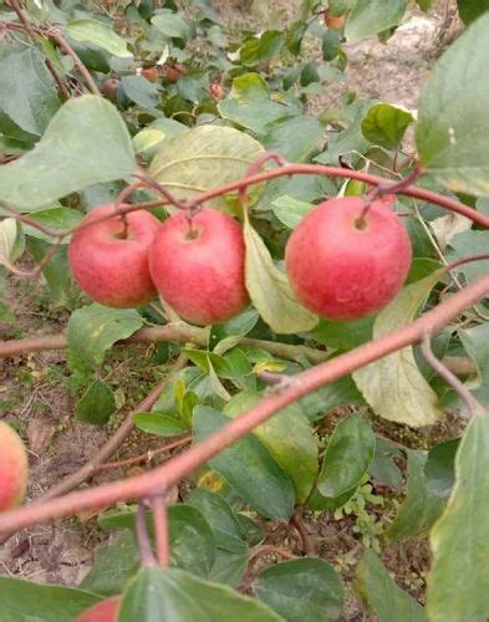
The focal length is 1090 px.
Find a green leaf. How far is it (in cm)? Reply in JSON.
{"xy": [401, 366], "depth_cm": 39.0}
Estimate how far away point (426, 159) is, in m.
0.34
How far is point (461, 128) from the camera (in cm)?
32.9
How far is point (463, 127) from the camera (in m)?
0.33
